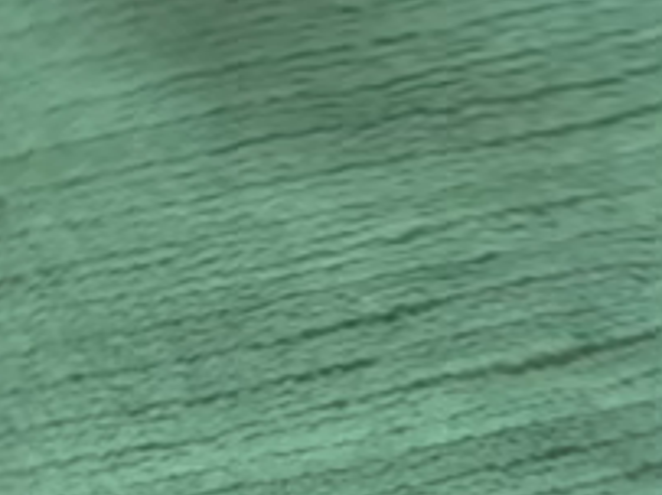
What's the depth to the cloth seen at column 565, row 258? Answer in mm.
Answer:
I'd say 218 millimetres.
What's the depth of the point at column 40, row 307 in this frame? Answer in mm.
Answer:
It's roughly 200 millimetres from the lens.
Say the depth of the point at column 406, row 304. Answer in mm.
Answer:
That's 213 millimetres.
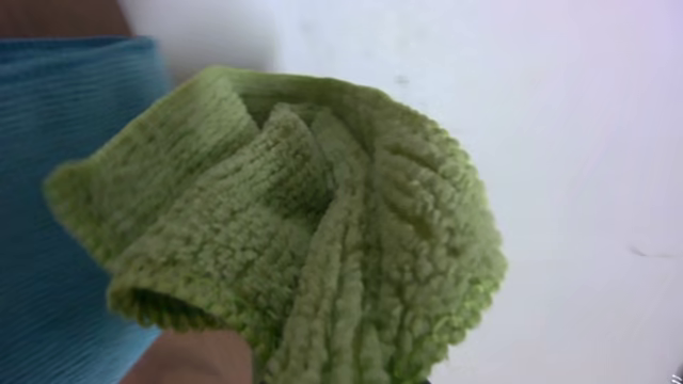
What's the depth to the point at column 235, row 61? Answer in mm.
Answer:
I'd say 211 millimetres.
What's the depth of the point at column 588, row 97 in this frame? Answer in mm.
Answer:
It's roughly 214 millimetres from the lens.
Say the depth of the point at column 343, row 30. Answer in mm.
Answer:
That's 199 millimetres.
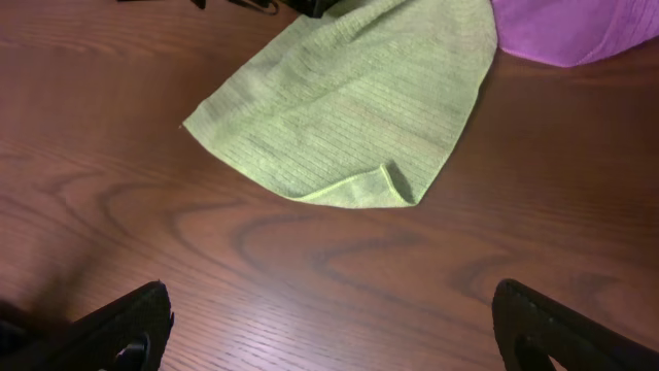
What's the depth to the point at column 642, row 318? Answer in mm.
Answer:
I'd say 268 millimetres.
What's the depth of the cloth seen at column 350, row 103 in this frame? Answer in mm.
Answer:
It's roughly 374 millimetres from the lens.
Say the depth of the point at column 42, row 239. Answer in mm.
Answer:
That's 444 millimetres.
